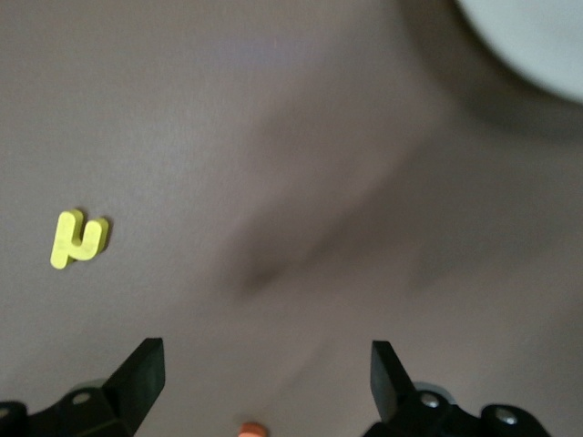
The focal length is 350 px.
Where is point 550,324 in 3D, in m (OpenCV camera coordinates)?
(0.153, 0.062, 0.208)

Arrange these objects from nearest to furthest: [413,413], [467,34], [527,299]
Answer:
[413,413] → [467,34] → [527,299]

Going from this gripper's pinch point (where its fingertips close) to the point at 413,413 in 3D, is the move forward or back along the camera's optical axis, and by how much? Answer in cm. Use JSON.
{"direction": "back", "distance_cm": 6.5}

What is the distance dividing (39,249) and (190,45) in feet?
0.47

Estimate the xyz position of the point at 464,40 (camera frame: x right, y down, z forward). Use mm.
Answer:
(83, -88, 171)

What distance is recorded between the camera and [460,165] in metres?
0.19

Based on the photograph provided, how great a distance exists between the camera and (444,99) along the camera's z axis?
0.18 meters

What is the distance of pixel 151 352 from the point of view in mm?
136

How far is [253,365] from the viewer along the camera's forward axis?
216 mm

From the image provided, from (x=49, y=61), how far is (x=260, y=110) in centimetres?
11.0

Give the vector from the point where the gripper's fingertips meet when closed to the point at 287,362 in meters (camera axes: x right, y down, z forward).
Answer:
(0.007, 0.028, 0.052)

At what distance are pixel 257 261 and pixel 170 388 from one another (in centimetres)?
10.2

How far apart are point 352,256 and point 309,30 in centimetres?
11.9

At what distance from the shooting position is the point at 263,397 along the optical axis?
0.726 ft

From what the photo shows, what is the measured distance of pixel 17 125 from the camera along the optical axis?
0.18 meters

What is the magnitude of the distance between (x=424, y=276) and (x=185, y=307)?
0.14 metres

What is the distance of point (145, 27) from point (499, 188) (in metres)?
0.20

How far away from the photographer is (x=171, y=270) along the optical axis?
0.20 m

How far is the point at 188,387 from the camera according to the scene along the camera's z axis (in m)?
0.22

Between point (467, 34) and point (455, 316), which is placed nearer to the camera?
point (467, 34)

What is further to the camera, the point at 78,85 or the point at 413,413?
the point at 78,85

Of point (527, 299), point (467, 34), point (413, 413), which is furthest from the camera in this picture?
point (527, 299)

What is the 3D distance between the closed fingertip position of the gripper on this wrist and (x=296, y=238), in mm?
61

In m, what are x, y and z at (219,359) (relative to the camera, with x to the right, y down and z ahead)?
(-0.046, 0.085, 0.215)

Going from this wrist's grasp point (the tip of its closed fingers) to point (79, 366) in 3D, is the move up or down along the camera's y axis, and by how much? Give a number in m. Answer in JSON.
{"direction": "down", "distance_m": 0.032}

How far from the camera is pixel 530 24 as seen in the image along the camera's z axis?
0.529 ft
